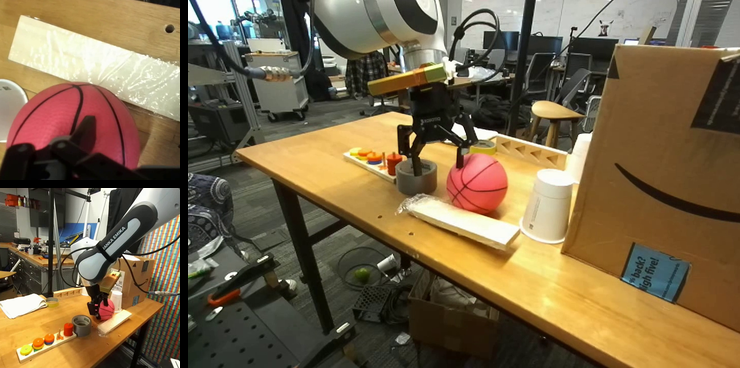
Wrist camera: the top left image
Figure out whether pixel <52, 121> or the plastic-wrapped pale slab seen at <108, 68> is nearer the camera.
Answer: pixel <52, 121>
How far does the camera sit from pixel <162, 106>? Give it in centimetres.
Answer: 20.3 centimetres
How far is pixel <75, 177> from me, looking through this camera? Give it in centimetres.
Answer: 11.5 centimetres
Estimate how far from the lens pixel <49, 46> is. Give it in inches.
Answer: 9.2 inches
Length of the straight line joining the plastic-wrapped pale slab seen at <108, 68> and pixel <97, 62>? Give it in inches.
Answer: 0.5 inches
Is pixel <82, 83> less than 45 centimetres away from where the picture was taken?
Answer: yes
